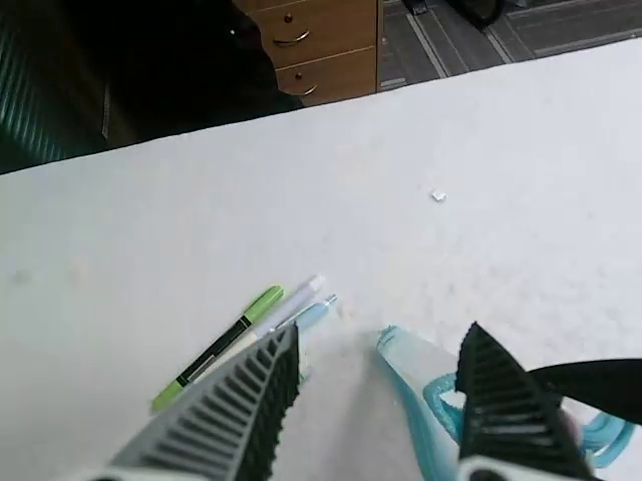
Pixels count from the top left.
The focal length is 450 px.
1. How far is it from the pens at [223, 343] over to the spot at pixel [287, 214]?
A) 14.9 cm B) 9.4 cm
A
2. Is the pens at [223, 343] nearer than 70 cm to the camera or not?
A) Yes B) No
A
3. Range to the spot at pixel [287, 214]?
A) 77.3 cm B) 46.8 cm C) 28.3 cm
B
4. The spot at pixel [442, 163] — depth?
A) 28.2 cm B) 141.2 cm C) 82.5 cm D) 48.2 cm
D
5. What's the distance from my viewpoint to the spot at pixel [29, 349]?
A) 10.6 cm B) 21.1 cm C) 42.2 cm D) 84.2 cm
C
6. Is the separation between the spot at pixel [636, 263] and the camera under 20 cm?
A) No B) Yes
A
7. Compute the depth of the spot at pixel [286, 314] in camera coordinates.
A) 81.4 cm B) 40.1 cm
B
